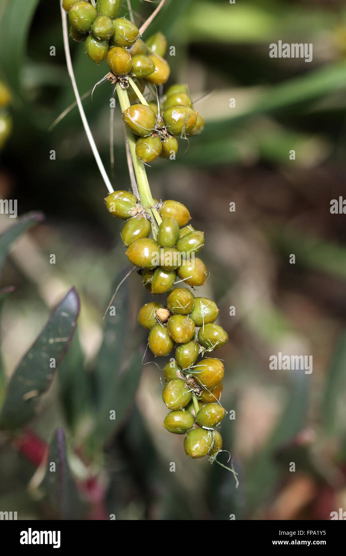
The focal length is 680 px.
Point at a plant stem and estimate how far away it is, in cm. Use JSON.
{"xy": [80, 103], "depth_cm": 13.8}
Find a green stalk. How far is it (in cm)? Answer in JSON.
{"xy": [139, 166], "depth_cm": 12.4}
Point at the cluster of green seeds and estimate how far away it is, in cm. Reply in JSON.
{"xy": [178, 317], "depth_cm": 12.0}
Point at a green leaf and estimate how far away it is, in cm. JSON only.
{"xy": [60, 481], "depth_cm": 15.2}
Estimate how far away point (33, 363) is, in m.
0.151
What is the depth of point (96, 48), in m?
0.125
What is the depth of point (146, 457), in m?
0.197
